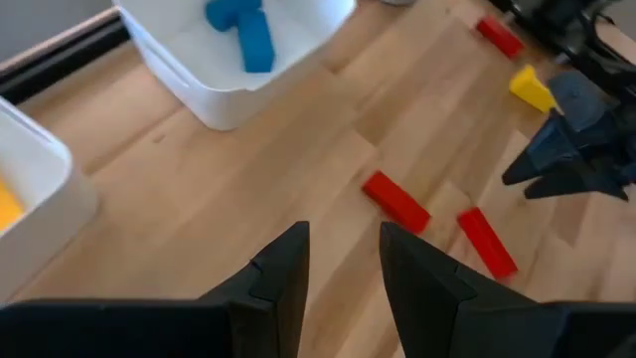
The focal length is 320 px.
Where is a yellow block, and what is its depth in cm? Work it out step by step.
Location: (529, 89)
Edges: (518, 74), (544, 111)
Size in pixels = √((544 - 518)² + (111 - 74)²) = 45 px
Physical size ≈ 6.7 cm
Depth = focal length × physical size / size in pixels = 320 × 6.7 / 45 = 47.6 cm
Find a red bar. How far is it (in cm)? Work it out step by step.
Location: (475, 227)
Edges: (466, 211), (507, 275)
Size in pixels = √((507 - 466)² + (275 - 211)²) = 76 px
Physical size ≈ 7.6 cm
Depth = focal length × physical size / size in pixels = 320 × 7.6 / 76 = 32.0 cm
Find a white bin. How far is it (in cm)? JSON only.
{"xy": [191, 54], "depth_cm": 34.8}
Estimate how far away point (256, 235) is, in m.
0.303
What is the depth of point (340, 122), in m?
0.371
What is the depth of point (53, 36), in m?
0.307
